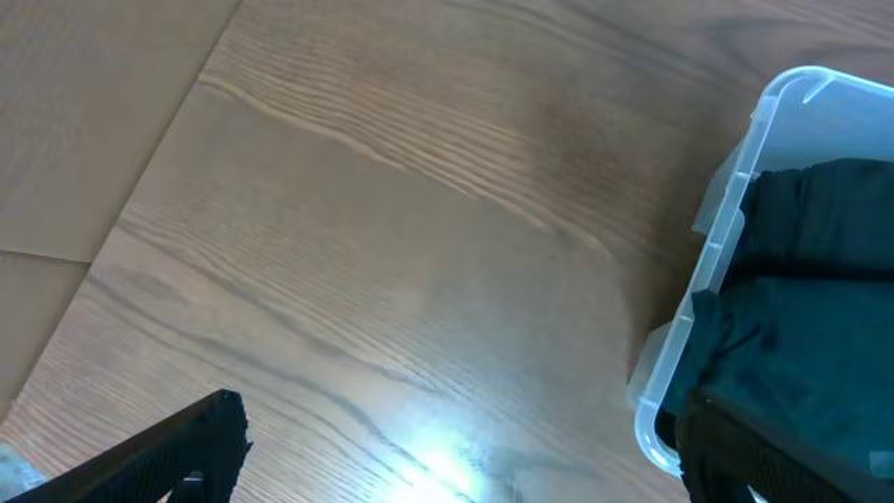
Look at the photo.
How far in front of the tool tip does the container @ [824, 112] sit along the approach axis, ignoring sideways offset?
Roughly 0.263 m
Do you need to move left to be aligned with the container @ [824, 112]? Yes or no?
No
